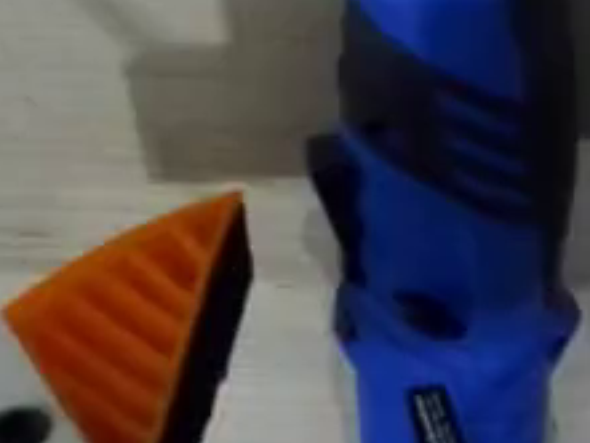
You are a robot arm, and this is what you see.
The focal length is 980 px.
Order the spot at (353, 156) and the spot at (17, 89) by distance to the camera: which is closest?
the spot at (353, 156)
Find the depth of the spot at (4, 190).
about 0.250 meters
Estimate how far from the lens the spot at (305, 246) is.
about 0.249 meters
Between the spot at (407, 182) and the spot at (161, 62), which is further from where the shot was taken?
the spot at (161, 62)
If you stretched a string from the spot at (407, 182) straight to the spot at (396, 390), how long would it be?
about 0.054 meters
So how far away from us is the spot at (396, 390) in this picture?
about 0.220 meters
